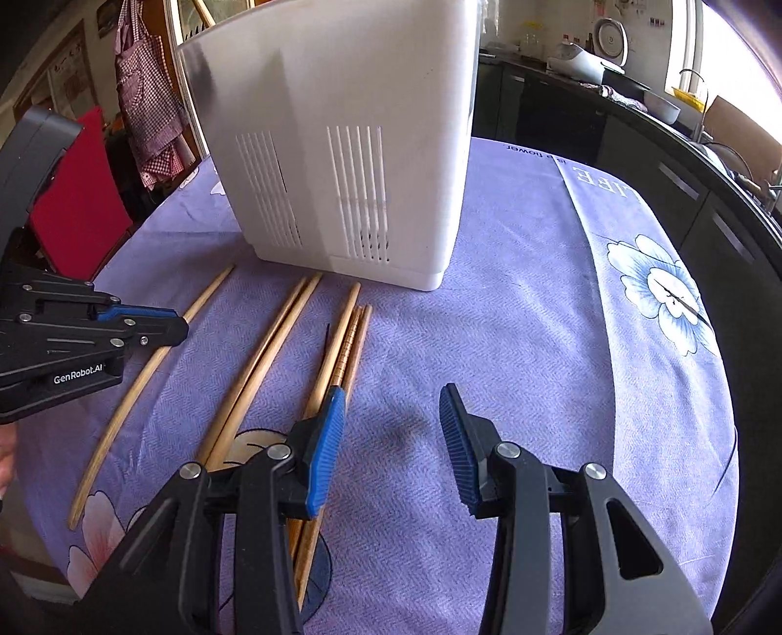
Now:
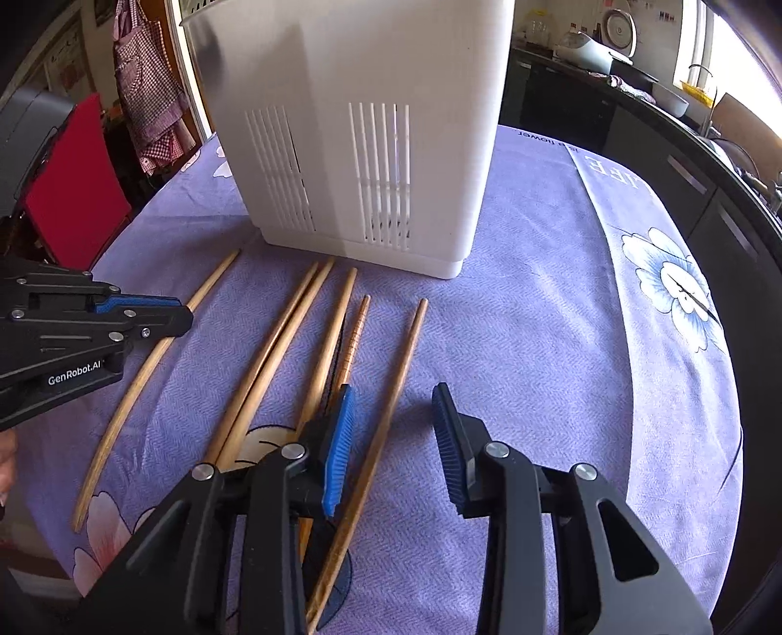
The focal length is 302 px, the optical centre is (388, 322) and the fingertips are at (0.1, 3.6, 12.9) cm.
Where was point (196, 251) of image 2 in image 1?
[193, 265]
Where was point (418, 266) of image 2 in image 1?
[399, 279]
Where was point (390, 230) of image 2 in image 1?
[371, 245]
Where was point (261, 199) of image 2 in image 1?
[252, 217]
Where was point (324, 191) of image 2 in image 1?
[308, 208]
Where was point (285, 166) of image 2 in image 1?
[273, 186]
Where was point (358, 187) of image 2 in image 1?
[340, 205]
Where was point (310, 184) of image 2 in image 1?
[295, 203]
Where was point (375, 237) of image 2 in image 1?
[357, 252]
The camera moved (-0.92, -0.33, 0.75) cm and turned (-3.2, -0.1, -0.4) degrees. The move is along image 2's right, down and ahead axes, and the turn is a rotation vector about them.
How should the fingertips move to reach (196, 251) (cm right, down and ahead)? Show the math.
Same point in image 1: (193, 265)
Lens distortion: too large to triangulate
Estimated depth ≈ 18.9 cm
Right of the camera ≈ -14.4 cm
Down from the camera ≈ -5.4 cm
Offset = (right, down, depth) − fingertips = (-14.4, -5.4, 18.9) − (0.1, 3.6, 12.9) = (-14.5, -9.0, 6.0) cm
Between the fingers? no
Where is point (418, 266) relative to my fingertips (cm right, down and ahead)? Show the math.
Same point in image 1: (399, 279)
Lens distortion: small
With the camera's turn undone = (399, 279) rotated by (3.2, 0.1, 0.4) degrees = (400, 262)
Parallax in x = 400 − 418 = -18 px
Pixels from centre = 400 − 388 = 12 px
Depth = (focal length × move right − pixels from centre × move ahead) / parallax = (302 × (-0.92) − 12 × 0.75) / (-18) = (-277.84 − 9) / (-18) = -286.84 / (-18) = 15.9 cm
Right of the camera = (x − centre x) × depth / focal length = (418 − 388) × 15.9 / 302 = 1.6 cm
Down from the camera = (y − centre y) × depth / focal length = (266 − 322) × 15.9 / 302 = -2.9 cm
Offset = (right, down, depth) − fingertips = (1.6, -2.9, 15.9) − (0.1, 3.6, 12.9) = (1.5, -6.5, 3.0) cm
Between the fingers? no
